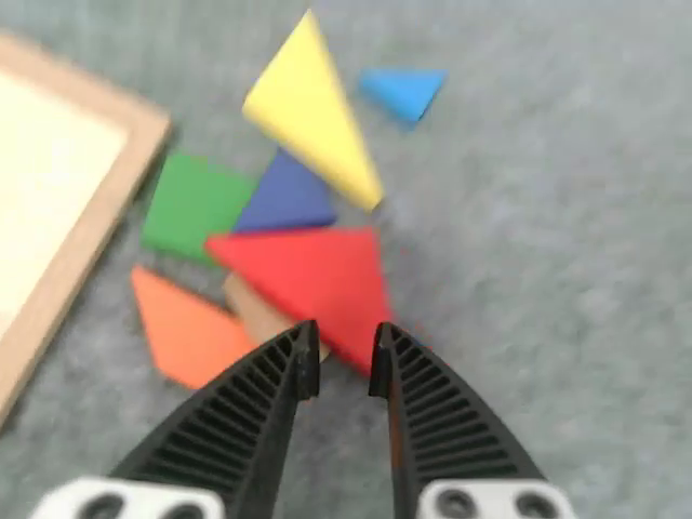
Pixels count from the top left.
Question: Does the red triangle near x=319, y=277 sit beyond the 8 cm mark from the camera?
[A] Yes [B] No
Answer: [A] Yes

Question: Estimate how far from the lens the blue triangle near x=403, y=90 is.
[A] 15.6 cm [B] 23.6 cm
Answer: [B] 23.6 cm

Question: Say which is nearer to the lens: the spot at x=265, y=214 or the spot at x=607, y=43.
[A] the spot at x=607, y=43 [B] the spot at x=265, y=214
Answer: [B] the spot at x=265, y=214

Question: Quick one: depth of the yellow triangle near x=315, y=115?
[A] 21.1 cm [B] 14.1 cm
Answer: [A] 21.1 cm

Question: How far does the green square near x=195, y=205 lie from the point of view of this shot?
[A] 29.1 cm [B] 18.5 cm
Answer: [B] 18.5 cm

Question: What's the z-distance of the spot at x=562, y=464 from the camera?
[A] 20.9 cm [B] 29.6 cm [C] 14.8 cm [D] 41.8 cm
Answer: [A] 20.9 cm

